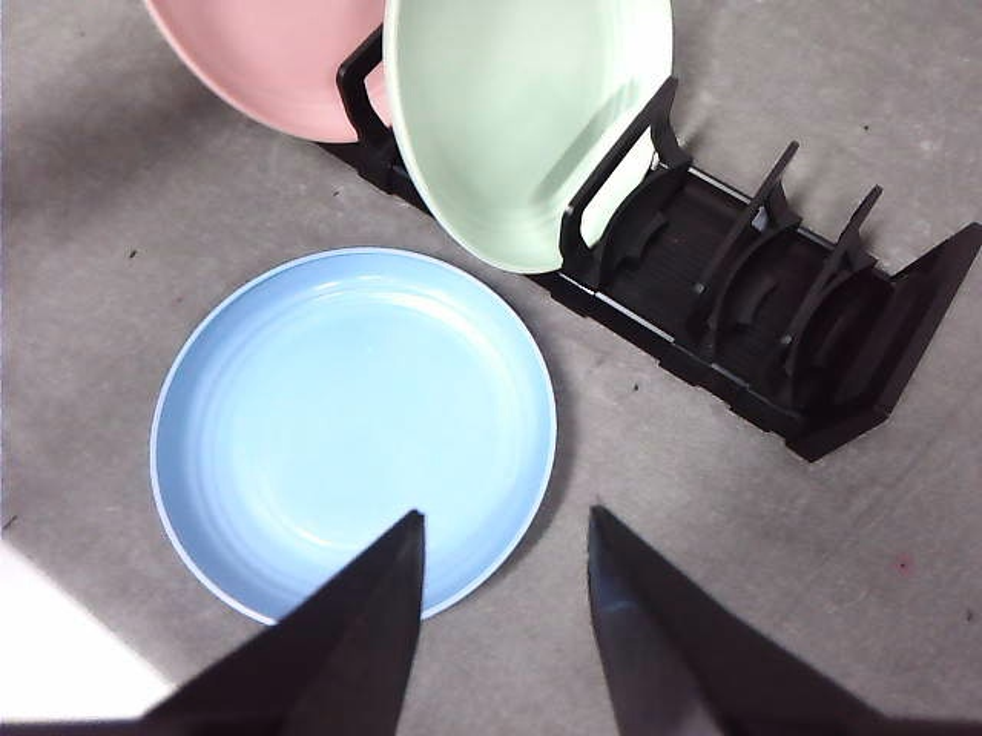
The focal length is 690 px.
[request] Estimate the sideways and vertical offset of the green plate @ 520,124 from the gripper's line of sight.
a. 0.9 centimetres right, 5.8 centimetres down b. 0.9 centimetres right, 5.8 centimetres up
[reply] b. 0.9 centimetres right, 5.8 centimetres up
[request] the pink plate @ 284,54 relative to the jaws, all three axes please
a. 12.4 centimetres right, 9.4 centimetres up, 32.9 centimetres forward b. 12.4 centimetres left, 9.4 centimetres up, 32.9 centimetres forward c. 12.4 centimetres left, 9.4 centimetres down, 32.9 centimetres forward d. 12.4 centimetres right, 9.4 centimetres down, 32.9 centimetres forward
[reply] b. 12.4 centimetres left, 9.4 centimetres up, 32.9 centimetres forward
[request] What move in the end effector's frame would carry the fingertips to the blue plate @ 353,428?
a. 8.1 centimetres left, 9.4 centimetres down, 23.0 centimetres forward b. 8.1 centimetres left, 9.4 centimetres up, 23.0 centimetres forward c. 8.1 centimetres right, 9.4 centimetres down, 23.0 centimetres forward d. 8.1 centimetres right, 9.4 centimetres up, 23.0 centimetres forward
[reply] a. 8.1 centimetres left, 9.4 centimetres down, 23.0 centimetres forward
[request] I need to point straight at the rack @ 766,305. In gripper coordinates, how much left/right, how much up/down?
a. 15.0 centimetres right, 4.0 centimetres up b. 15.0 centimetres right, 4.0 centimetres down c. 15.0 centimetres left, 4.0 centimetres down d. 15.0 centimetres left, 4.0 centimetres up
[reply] b. 15.0 centimetres right, 4.0 centimetres down
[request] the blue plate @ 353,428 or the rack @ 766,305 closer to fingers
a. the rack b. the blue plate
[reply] b. the blue plate
